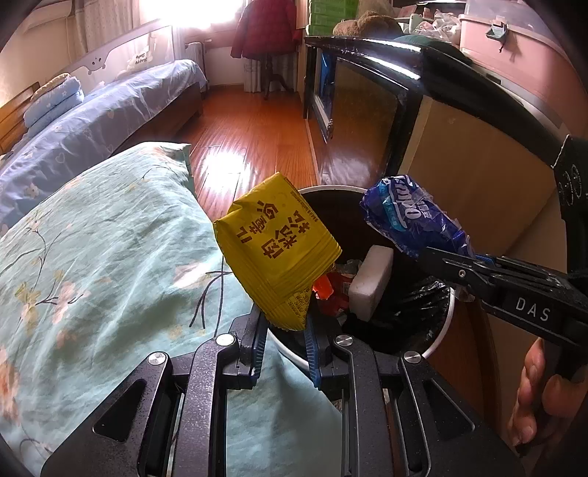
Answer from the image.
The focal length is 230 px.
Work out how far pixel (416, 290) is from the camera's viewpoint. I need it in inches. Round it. Approximately 8 inches.
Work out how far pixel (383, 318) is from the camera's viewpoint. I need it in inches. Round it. Approximately 9 inches.
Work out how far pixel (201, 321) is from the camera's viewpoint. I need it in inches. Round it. Approximately 5 inches.
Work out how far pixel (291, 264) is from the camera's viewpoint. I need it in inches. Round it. Approximately 4 inches.
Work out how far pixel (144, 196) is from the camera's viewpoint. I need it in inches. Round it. Approximately 8 inches.
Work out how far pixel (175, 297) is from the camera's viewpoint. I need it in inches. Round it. Approximately 5 inches.
